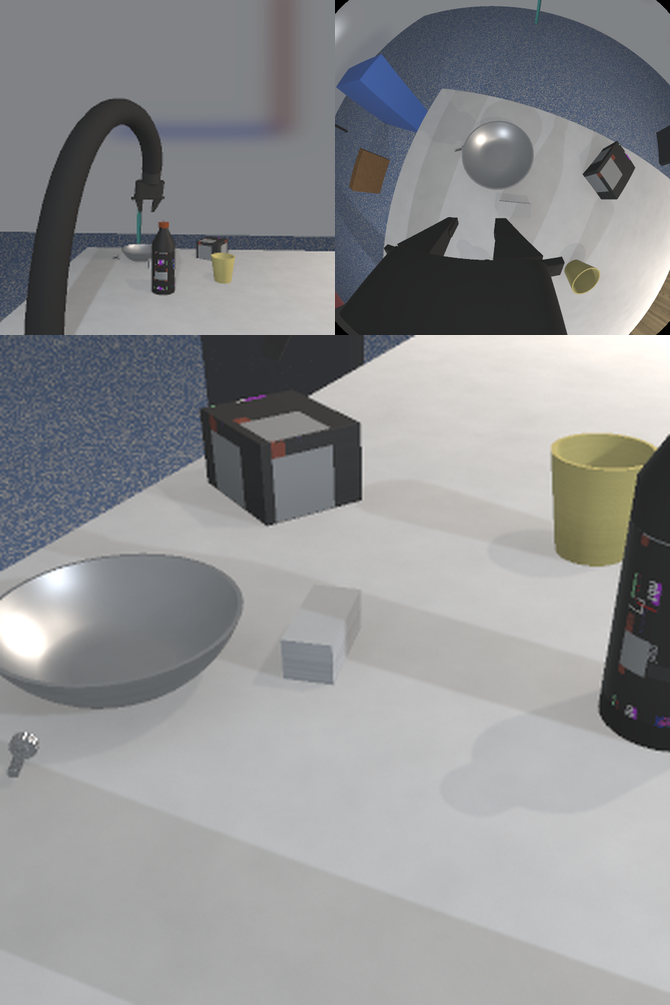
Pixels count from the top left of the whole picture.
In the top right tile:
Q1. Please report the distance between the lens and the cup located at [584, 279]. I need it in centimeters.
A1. 22.7 centimeters.

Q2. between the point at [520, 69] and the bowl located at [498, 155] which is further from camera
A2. The point at [520, 69].

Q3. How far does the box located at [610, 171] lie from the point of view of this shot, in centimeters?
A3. 25.0 centimeters.

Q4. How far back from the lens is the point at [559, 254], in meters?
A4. 0.279 meters.

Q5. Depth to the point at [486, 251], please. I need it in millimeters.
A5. 287 millimeters.

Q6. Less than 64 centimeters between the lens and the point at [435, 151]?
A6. Yes.

